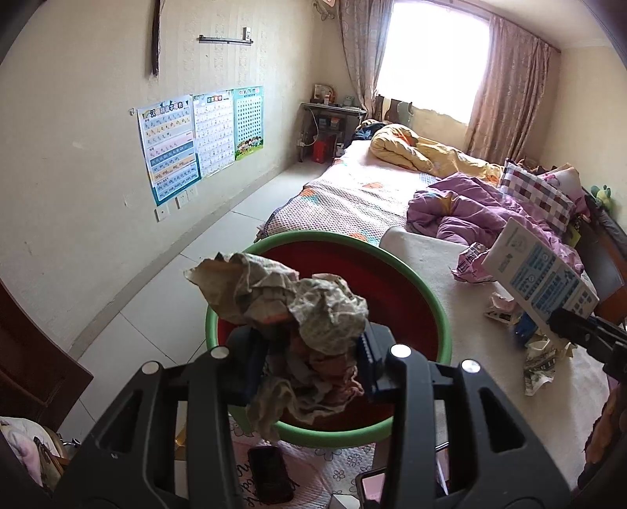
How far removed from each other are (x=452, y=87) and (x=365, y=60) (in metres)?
1.056

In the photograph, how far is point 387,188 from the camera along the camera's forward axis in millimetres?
1346

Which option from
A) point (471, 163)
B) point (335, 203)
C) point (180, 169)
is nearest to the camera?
point (335, 203)

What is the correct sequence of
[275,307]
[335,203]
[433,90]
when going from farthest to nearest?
[433,90] > [335,203] > [275,307]

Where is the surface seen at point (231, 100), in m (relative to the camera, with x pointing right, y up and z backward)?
(-0.579, 1.041, -1.431)

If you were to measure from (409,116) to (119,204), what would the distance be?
2.832 m

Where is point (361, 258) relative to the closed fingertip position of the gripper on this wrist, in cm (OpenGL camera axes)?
(6.3, 1.8, -17.5)

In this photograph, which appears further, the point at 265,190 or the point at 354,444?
the point at 265,190

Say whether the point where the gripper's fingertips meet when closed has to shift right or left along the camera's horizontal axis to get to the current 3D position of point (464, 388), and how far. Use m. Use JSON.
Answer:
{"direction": "right", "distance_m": 0.045}

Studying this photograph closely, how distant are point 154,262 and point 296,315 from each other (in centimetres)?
155.5

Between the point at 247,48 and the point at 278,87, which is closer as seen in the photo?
the point at 247,48

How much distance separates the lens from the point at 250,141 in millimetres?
1857

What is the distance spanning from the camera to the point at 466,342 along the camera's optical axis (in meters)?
0.253

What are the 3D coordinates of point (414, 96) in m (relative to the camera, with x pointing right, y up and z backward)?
(1.182, 1.728, -2.240)

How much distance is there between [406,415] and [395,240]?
15.97 inches

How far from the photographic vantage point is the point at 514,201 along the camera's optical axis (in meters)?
1.152

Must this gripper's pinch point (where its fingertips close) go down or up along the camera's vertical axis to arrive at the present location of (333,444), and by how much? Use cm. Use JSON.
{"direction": "down", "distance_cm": 10.6}

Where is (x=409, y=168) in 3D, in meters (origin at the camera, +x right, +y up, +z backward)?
(0.737, 0.583, -1.662)

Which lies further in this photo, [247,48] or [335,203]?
[247,48]

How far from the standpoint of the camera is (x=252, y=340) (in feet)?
0.269

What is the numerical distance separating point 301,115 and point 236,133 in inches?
46.70

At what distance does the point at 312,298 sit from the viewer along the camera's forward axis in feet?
0.274

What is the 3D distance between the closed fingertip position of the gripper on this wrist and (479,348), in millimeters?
272

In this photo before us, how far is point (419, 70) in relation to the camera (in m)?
2.019

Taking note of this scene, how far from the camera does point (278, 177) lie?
244.5 cm

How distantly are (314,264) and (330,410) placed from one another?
0.760 feet

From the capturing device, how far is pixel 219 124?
1437 millimetres
